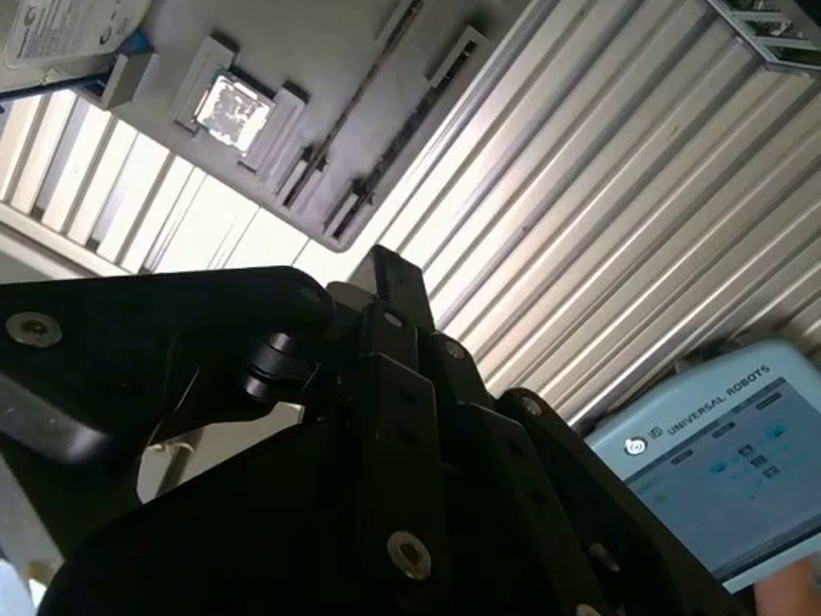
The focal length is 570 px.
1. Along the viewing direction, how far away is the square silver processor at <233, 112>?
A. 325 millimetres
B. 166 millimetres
A. 325 millimetres
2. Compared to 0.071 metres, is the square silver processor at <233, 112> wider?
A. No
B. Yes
A. No
